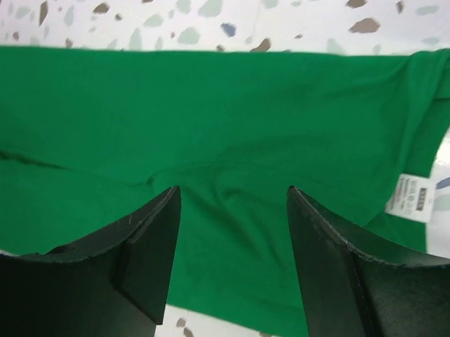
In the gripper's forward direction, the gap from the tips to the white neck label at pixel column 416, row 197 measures 3.6 centimeters.
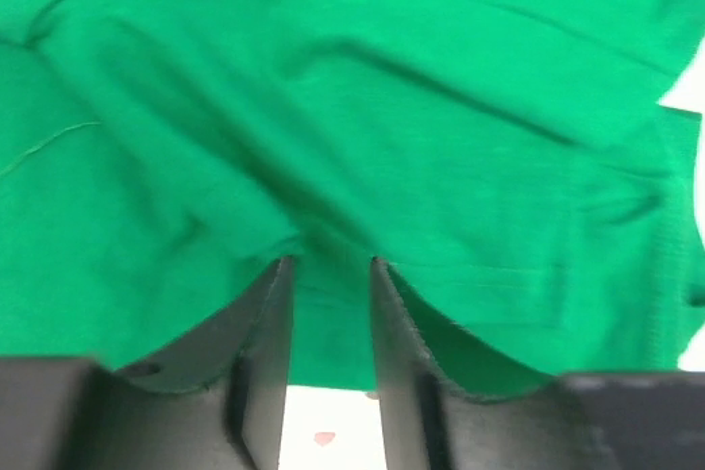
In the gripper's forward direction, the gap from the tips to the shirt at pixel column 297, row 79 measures 5.4 centimeters.
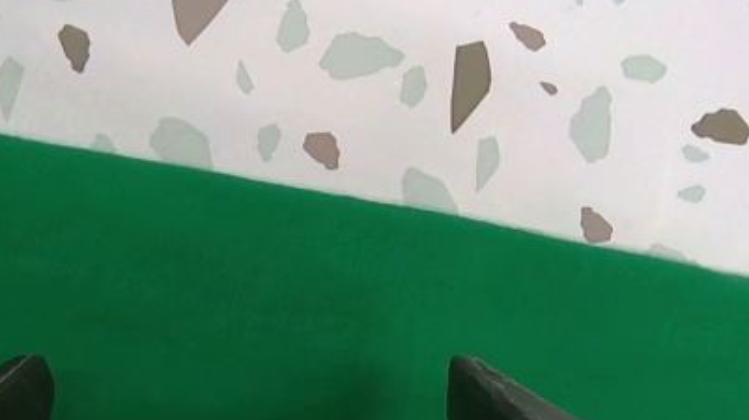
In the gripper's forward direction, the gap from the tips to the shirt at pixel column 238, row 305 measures 2.8 centimeters.
